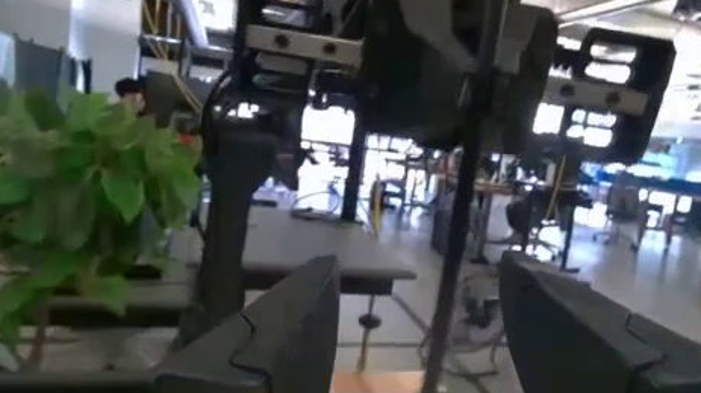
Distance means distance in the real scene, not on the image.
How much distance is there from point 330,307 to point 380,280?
93.6cm

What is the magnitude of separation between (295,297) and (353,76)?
0.499 ft

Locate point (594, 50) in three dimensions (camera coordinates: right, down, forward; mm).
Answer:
(107, -64, 205)

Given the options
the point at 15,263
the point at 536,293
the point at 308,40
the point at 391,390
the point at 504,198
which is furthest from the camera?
the point at 504,198

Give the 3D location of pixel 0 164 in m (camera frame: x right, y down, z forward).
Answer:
(-0.215, -0.020, 0.311)

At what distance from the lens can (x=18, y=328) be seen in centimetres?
34.9

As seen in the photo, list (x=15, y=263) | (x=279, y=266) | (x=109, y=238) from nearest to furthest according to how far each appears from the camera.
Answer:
(x=15, y=263), (x=109, y=238), (x=279, y=266)

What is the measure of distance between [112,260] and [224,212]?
0.189 m

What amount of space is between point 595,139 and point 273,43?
149 mm

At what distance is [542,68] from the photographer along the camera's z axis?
0.185m

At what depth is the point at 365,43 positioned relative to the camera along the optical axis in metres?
0.185

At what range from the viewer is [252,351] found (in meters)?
0.062

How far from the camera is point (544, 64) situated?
18.5 centimetres

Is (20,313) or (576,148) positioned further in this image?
(20,313)

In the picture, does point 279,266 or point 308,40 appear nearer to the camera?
point 308,40

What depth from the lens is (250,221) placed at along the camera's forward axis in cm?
127.5

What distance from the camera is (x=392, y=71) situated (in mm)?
185

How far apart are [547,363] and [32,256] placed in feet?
1.111

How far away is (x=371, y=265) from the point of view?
1026mm

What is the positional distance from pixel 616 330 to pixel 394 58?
13.8 centimetres

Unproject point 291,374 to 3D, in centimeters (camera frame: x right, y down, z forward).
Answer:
(-0.8, 2.3, 6.5)

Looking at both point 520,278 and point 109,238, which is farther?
point 109,238

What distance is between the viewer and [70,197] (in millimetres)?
326
